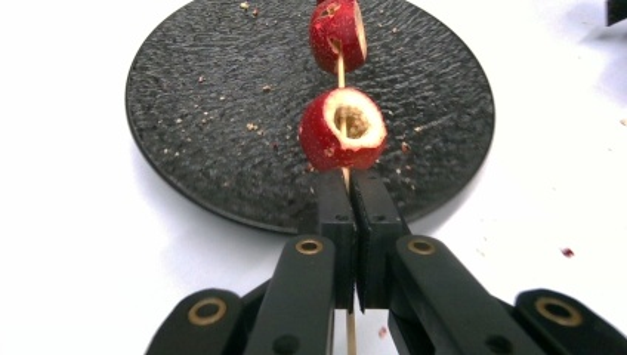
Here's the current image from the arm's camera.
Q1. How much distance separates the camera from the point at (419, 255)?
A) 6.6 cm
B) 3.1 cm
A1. A)

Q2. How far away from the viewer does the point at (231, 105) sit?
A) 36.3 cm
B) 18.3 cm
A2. B)

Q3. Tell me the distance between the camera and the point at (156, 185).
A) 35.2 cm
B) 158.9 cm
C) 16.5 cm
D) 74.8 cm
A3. C)

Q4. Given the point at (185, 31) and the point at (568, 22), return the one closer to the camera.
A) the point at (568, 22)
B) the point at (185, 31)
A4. B)

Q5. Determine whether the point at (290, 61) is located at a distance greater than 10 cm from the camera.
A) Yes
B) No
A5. A)

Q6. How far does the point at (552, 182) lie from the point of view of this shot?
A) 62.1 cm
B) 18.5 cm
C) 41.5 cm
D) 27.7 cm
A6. B)

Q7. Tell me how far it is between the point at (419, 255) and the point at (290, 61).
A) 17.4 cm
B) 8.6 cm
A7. A)

